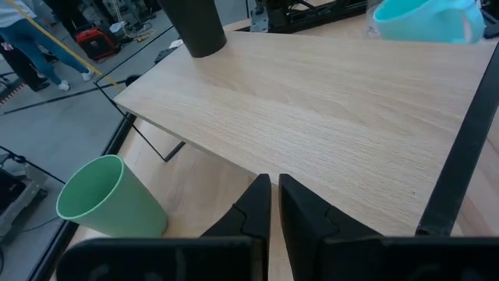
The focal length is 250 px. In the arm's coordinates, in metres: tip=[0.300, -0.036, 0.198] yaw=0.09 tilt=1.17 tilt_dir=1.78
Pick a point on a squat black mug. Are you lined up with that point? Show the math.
Squat black mug: at (192, 14)
Going straight down, the gripper lands at: (296, 245)
Gap right in the image ≈ -0.086 m
Gap up in the image ≈ 0.281 m
Image right, in the arm's axes = (cos(yaw), sin(yaw)) = (cos(0.09), sin(0.09)) = (0.996, 0.090)
Image up, in the arm's axes = (-sin(yaw), cos(yaw)) = (-0.090, 0.996)
Move = gap right × image right + gap up × image up = -0.086 × (0.996, 0.090) + 0.281 × (-0.090, 0.996) = (-0.111, 0.272) m
Goal = tip + move = (0.300, -0.036) + (-0.111, 0.272) = (0.189, 0.236) m
Length of the move = √((-0.111)² + 0.272²) = 0.294 m
Lined up (within 0.02 m)? 0.294 ≥ 0.02, so no
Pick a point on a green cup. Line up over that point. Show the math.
Green cup: at (106, 201)
Going straight down, the gripper lands at: (296, 245)
Gap right in the image ≈ -0.197 m
Gap up in the image ≈ 0.084 m
Image right, in the arm's axes = (cos(yaw), sin(yaw)) = (cos(0.09), sin(0.09)) = (0.996, 0.090)
Image up, in the arm's axes = (-sin(yaw), cos(yaw)) = (-0.090, 0.996)
Move = gap right × image right + gap up × image up = -0.197 × (0.996, 0.090) + 0.084 × (-0.090, 0.996) = (-0.204, 0.066) m
Goal = tip + move = (0.300, -0.036) + (-0.204, 0.066) = (0.096, 0.030) m
Length of the move = √((-0.204)² + 0.066²) = 0.214 m
Lined up to begin with (within 0.02 m)? 0.214 ≥ 0.02, so no
